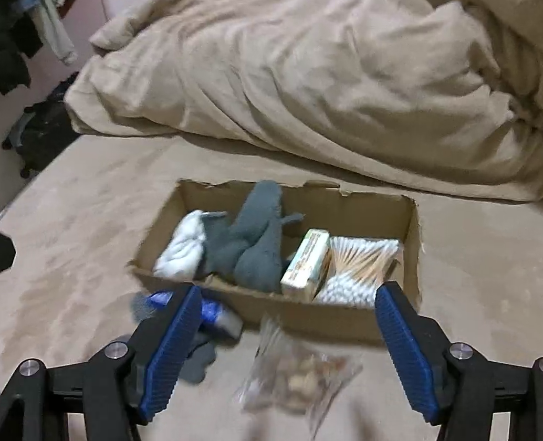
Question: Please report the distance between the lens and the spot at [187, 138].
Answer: 541 mm.

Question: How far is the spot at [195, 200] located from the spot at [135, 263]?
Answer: 108 mm.

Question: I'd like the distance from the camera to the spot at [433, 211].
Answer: 356 mm.

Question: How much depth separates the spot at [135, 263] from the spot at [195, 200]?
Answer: 77 mm.

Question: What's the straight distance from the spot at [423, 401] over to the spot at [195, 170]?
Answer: 449 mm.

